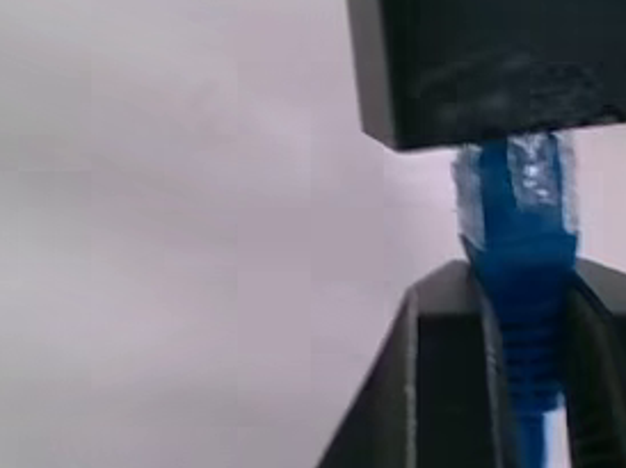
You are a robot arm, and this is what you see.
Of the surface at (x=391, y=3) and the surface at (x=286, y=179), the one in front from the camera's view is the surface at (x=391, y=3).
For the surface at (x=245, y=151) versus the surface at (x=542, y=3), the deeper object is the surface at (x=245, y=151).
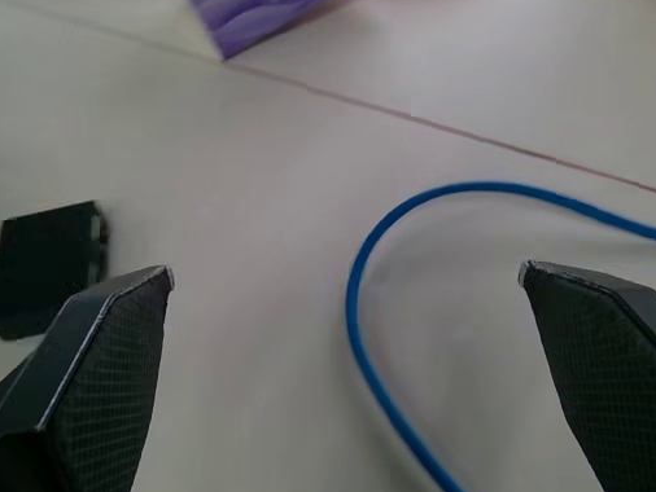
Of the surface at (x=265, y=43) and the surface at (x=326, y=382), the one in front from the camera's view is the surface at (x=326, y=382).
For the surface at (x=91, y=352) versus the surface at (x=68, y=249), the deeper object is the surface at (x=68, y=249).
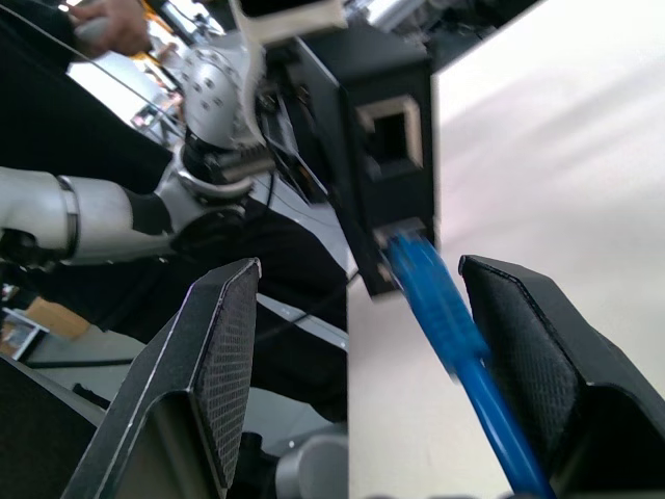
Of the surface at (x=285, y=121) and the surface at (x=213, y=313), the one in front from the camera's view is the surface at (x=213, y=313).
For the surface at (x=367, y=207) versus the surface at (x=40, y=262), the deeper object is the surface at (x=40, y=262).
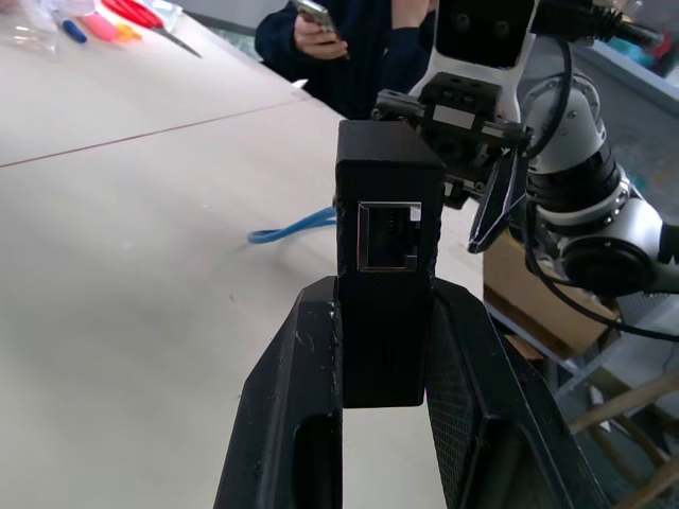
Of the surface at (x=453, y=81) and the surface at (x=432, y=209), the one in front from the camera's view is the surface at (x=432, y=209).
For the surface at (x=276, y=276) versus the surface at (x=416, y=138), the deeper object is the surface at (x=276, y=276).
